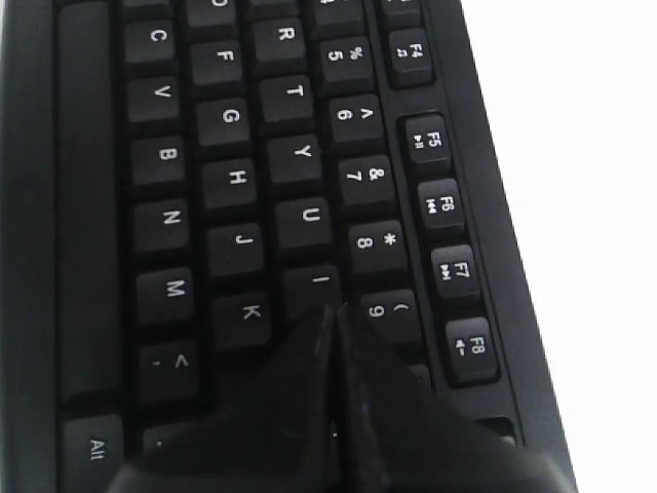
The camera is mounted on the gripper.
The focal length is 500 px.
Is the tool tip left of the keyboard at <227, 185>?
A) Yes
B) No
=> B)
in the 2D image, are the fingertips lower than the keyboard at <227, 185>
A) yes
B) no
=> A)
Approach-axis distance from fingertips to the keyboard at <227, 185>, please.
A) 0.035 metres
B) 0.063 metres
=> A)
